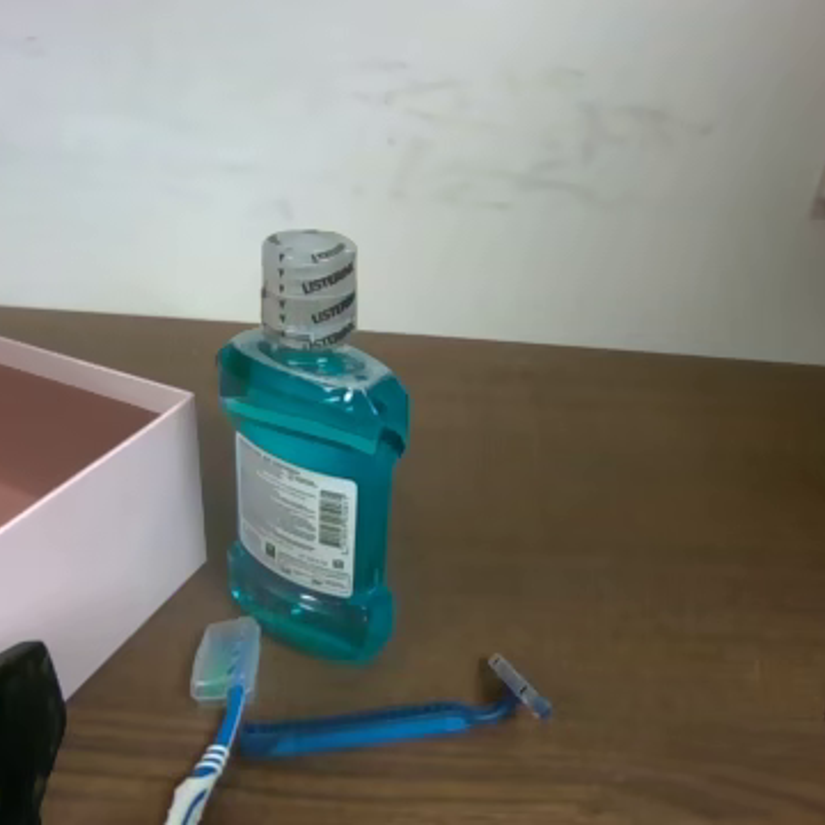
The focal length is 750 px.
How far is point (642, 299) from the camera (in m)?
0.62
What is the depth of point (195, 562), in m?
0.35
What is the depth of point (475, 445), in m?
0.48
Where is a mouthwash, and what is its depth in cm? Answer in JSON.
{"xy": [303, 459], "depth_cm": 26.5}
